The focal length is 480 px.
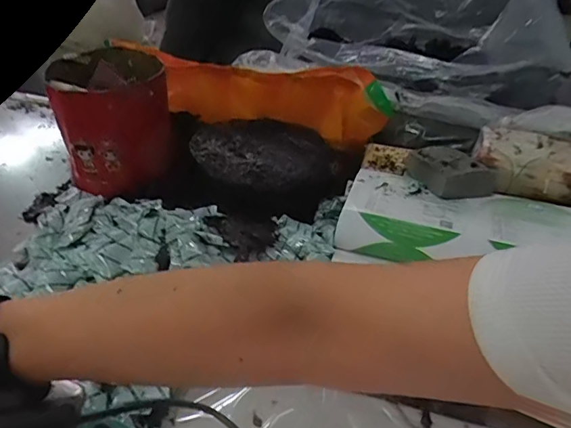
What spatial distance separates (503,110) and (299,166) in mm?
424

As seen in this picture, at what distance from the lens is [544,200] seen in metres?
0.695

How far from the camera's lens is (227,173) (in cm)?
66.4

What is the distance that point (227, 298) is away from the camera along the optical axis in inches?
9.73

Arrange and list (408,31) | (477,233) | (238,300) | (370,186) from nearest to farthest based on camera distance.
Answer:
(238,300) < (477,233) < (370,186) < (408,31)

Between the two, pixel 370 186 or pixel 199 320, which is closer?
pixel 199 320

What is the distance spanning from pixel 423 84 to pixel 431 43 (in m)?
0.296

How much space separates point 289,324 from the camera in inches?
9.50

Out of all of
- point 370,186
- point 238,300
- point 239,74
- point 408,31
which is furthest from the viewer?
point 408,31

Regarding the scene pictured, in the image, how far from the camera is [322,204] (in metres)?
0.703

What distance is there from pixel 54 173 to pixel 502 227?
656mm

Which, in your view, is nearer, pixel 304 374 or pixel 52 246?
pixel 304 374

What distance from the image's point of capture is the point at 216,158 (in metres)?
0.687

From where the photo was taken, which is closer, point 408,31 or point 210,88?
point 210,88

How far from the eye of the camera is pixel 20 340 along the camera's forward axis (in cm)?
25.5

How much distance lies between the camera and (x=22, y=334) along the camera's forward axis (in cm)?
25.5

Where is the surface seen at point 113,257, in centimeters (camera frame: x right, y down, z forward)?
(-18.6, 4.7, 52.0)

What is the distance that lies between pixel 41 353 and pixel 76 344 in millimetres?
19

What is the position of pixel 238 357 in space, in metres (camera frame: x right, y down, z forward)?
(-0.025, 0.075, 0.252)

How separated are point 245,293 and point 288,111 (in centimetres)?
66.1

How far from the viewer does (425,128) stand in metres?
0.873

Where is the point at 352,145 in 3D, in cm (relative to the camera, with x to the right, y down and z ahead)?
(11.9, -12.0, 84.9)

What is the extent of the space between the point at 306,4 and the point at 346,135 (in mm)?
488
